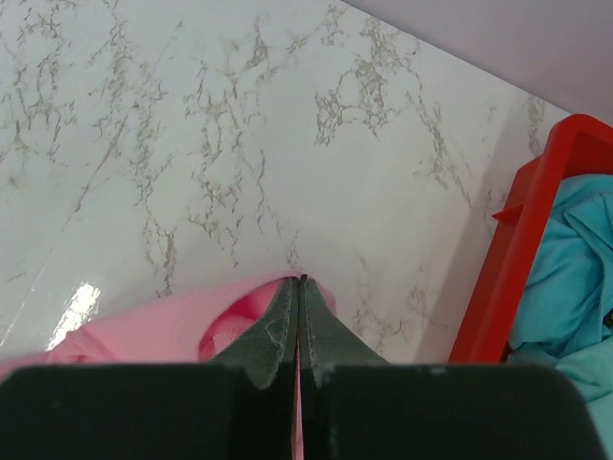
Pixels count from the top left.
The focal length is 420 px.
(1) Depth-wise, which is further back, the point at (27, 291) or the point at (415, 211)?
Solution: the point at (415, 211)
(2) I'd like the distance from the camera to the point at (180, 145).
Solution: 33.8 cm
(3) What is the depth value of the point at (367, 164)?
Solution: 35.8 cm
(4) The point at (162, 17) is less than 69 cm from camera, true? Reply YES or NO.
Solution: YES
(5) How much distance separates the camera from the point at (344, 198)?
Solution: 35.0 cm
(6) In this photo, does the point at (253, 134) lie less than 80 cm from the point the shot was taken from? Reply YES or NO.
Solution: YES
